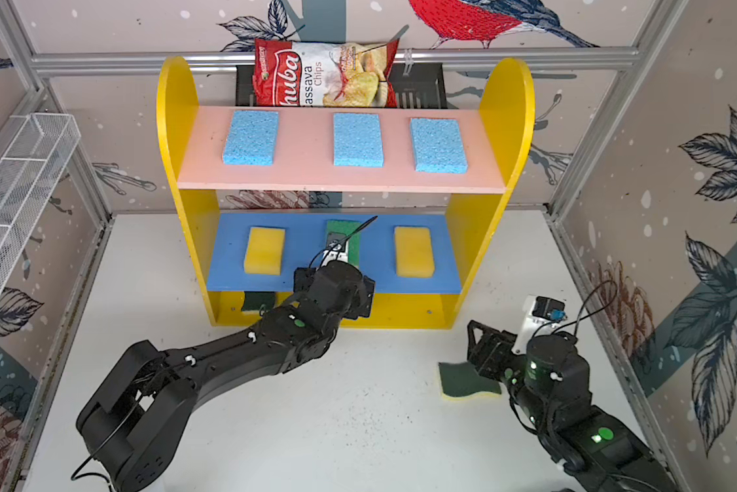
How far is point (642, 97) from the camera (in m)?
0.984
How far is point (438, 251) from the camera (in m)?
0.962
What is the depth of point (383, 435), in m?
0.867
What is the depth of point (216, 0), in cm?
88.3
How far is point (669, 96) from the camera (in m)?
0.988
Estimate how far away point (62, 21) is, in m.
0.909
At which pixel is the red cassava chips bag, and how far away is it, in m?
(358, 74), 0.877 m
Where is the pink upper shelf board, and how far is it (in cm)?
(303, 160), 74.0 cm
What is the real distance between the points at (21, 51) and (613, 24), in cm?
113.8
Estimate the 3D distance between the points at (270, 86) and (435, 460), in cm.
74.4
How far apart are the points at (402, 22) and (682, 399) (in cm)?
86.7
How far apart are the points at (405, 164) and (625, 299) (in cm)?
63.8
